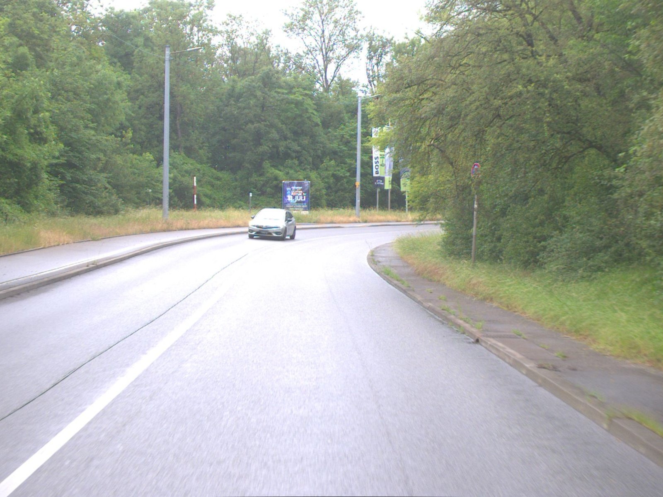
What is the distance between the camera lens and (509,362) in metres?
16.1

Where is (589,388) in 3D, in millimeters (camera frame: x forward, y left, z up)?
(12615, -2289, -1237)

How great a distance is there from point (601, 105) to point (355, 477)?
85.9 feet

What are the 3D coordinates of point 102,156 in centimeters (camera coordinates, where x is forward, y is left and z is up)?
(6657, 1071, 427)

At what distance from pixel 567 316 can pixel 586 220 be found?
10.5m

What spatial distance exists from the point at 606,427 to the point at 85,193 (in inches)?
2233

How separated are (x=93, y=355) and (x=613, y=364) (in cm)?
576

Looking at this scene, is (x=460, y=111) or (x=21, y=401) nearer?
(x=21, y=401)

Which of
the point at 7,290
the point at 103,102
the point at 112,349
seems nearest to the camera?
the point at 112,349

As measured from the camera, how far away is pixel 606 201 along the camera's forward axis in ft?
102

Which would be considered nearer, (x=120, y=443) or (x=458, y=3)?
(x=120, y=443)

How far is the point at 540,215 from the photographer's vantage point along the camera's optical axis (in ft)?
116

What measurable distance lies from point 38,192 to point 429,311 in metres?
30.0

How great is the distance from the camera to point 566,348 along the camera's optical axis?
1709 centimetres

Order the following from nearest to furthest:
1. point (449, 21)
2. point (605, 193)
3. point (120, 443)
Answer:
point (120, 443), point (605, 193), point (449, 21)

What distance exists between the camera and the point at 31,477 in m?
8.50

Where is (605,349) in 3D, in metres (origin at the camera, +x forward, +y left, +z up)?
(16.80, -3.24, -1.19)

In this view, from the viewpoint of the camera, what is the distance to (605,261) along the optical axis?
97.1 ft

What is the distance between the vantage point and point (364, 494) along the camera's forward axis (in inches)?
322

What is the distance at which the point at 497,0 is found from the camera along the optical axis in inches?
1365

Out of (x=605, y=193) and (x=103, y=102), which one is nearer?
(x=605, y=193)

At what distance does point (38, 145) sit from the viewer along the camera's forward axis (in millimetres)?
52590

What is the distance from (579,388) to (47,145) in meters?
42.5
